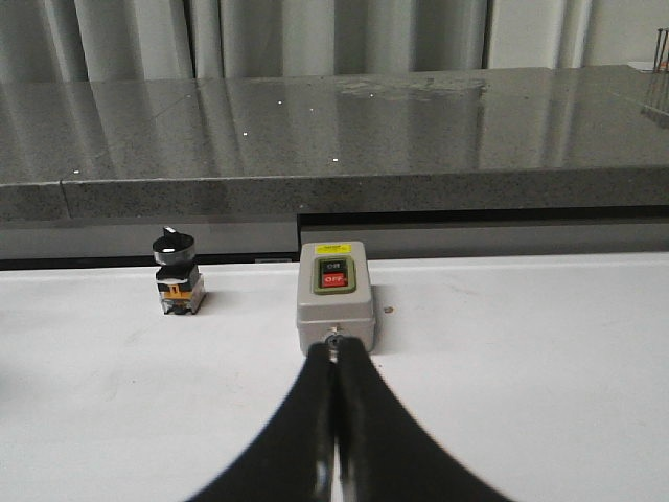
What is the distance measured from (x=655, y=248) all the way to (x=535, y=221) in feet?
0.426

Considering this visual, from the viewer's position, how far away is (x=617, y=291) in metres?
0.470

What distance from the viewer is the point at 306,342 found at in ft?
1.282

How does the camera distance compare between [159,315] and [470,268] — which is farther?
[470,268]

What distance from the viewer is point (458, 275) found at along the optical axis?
1.652 feet

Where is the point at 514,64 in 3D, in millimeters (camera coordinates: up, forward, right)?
(355, 1056, 374)

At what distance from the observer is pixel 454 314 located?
1.457 ft

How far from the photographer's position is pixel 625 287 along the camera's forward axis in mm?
477

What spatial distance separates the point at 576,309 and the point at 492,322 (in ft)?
0.253

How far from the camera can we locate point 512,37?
40.73 inches

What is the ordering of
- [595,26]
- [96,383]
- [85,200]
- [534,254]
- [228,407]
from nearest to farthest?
[228,407], [96,383], [85,200], [534,254], [595,26]

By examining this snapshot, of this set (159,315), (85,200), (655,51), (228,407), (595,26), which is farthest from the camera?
(595,26)

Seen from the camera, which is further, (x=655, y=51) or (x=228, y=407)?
(x=655, y=51)

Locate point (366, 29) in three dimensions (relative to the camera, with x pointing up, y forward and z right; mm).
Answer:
(444, 1099, 75)

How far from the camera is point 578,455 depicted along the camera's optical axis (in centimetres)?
31.0

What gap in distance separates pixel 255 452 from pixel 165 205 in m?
0.460

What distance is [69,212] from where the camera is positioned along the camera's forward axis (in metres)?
0.506

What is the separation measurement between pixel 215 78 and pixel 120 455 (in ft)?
2.884

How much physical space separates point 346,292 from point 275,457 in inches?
12.51

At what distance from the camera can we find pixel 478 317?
0.439 meters

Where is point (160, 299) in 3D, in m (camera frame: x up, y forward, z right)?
(-0.056, 0.479, -0.158)

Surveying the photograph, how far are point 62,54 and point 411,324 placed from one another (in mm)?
981

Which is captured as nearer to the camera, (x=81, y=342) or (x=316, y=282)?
(x=316, y=282)
